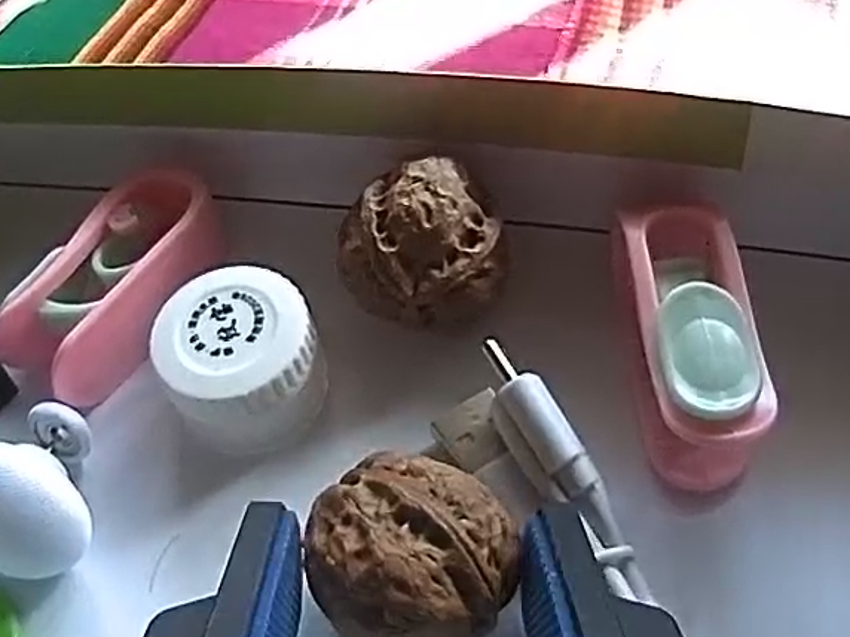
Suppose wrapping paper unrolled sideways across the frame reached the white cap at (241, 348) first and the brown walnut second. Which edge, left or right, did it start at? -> left
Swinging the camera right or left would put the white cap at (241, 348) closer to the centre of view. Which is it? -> left
